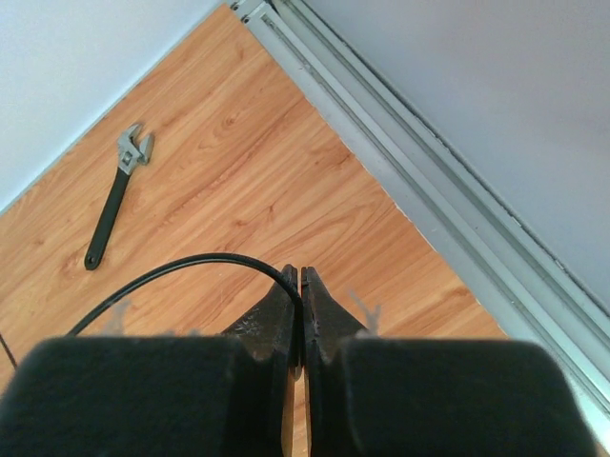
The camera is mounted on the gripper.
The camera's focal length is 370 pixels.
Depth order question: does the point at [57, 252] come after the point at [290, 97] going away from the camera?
Yes.
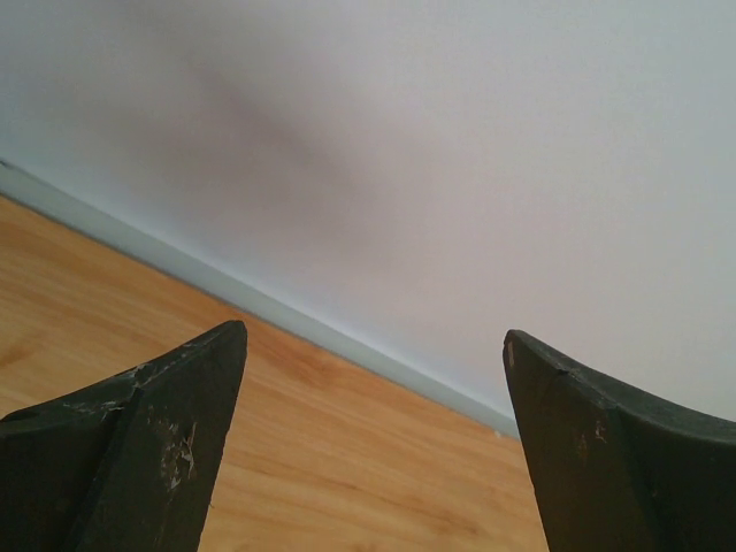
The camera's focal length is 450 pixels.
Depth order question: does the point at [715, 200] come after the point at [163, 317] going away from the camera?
No.
